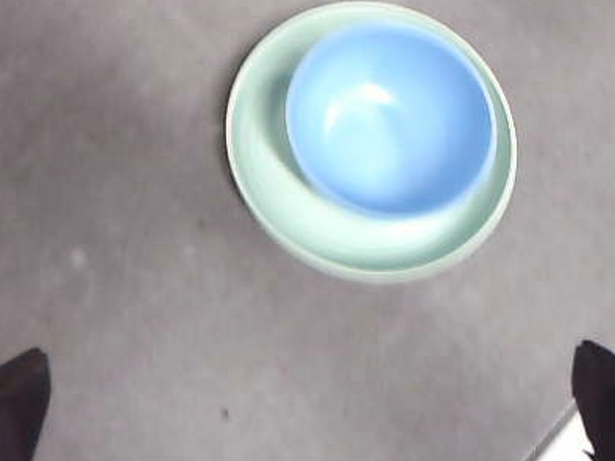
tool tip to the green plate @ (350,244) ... 35 centimeters
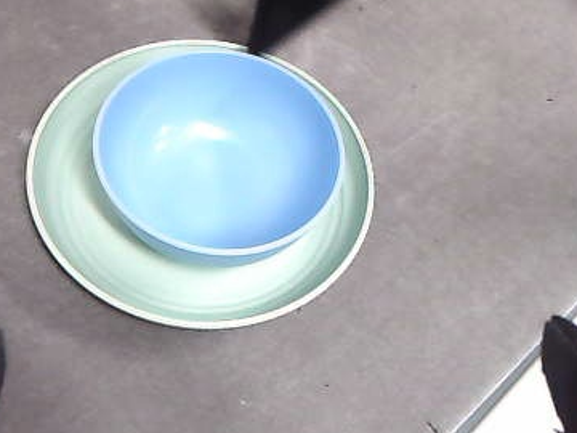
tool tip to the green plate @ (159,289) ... 29 centimeters
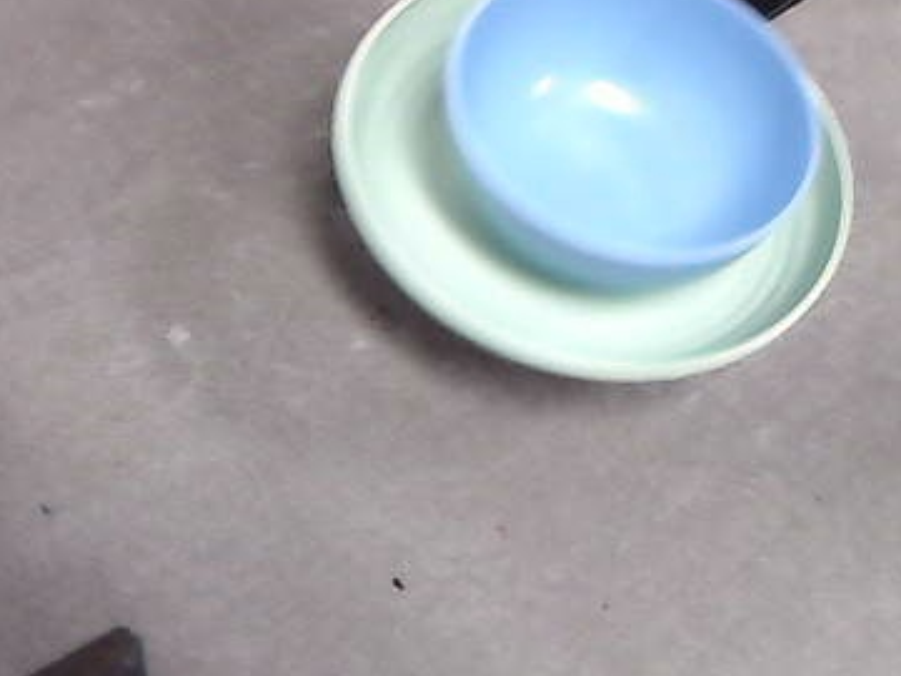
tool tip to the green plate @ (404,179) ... 35 centimeters
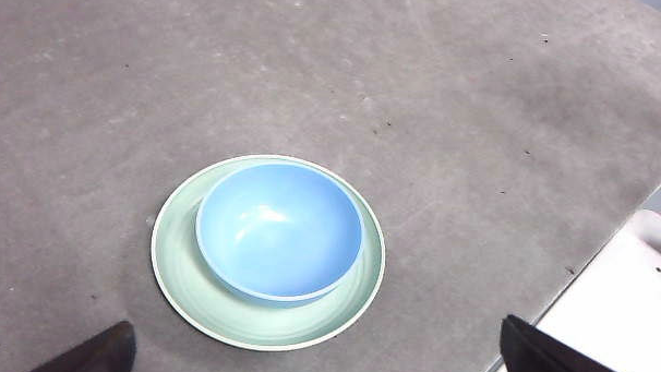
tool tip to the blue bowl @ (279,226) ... 34 centimeters
